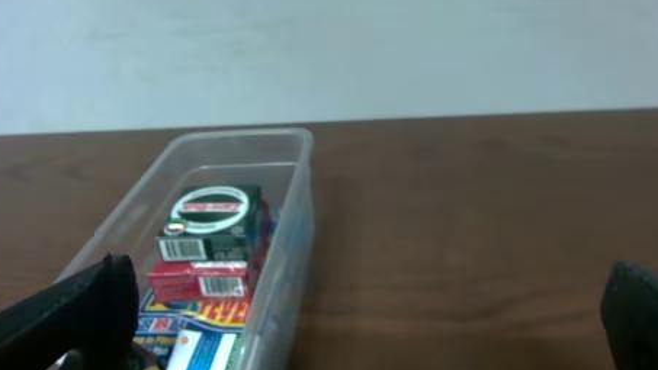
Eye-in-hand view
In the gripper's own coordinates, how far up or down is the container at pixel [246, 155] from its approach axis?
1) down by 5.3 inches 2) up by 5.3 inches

1

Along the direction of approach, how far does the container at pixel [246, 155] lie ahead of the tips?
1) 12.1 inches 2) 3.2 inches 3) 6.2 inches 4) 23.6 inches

1

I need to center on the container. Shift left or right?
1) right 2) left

2

